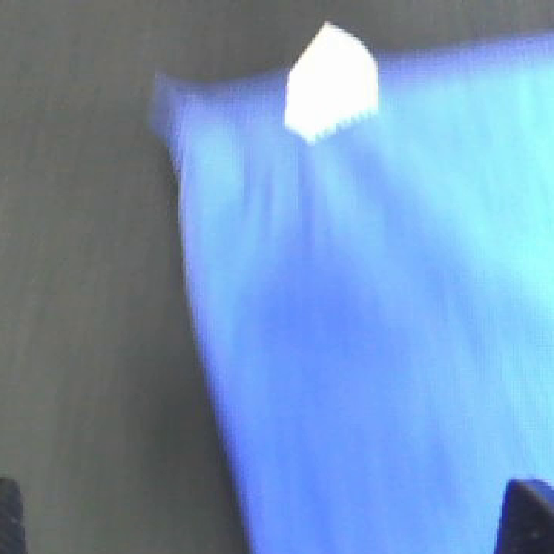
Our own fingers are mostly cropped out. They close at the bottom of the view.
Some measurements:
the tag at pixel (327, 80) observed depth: 27 centimetres.
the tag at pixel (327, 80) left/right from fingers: 3 centimetres right.
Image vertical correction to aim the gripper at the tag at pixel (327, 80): Up.
